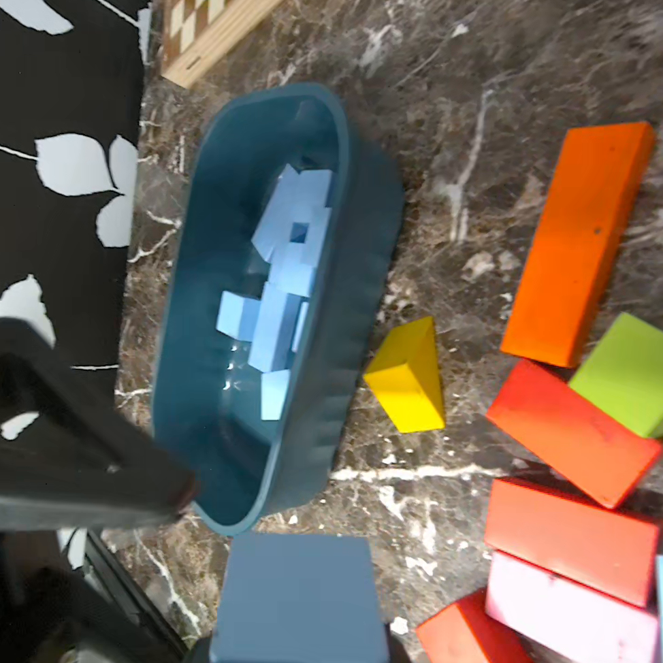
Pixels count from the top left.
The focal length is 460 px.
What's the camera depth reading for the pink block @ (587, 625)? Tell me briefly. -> Roughly 0.178 meters.
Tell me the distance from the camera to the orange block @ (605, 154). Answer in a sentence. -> The orange block @ (605, 154) sits about 0.180 meters away.
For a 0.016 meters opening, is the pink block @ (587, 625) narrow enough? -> no
